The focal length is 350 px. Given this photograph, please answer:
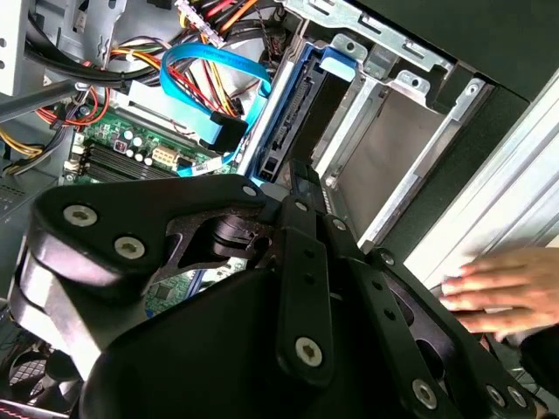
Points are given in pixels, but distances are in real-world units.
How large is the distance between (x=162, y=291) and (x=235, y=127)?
0.335 metres

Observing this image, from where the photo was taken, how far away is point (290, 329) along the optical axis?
0.067 m

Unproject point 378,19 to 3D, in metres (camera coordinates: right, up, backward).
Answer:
(0.042, 0.080, -0.145)

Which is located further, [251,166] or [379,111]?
[379,111]

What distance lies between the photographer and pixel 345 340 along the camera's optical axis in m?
0.082

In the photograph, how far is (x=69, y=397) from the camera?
315mm

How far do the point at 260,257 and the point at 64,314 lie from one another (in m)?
0.062

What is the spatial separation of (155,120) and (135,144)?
0.030 m

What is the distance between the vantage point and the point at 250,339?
7.0cm

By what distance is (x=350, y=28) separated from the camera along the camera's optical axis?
0.147 metres

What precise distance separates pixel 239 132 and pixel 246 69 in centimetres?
8.9

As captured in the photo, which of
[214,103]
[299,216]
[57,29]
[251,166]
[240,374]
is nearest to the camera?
[240,374]

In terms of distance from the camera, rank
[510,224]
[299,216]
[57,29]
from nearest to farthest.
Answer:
[299,216] → [57,29] → [510,224]

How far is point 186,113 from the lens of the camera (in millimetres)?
128

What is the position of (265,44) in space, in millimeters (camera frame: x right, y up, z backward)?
(-11, 135, -283)

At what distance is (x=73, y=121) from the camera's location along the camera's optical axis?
288mm

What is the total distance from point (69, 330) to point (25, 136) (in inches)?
13.71

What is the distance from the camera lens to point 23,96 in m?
0.230

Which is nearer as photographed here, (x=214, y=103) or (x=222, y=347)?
(x=222, y=347)

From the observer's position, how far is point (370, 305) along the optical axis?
0.283 ft

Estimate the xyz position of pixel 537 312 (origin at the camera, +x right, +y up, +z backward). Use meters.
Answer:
(0.274, -0.111, -0.361)

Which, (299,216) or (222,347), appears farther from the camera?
(299,216)

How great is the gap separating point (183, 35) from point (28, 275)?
0.897ft
